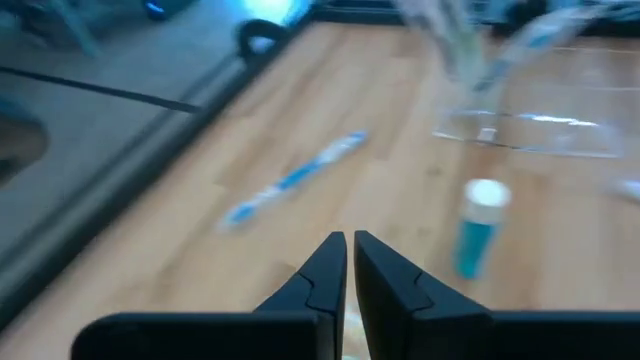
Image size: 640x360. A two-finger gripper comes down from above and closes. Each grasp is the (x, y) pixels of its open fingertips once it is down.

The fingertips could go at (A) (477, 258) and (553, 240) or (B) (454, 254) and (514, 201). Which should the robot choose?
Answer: B

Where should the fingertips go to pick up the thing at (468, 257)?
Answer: [[444, 211], [512, 235]]

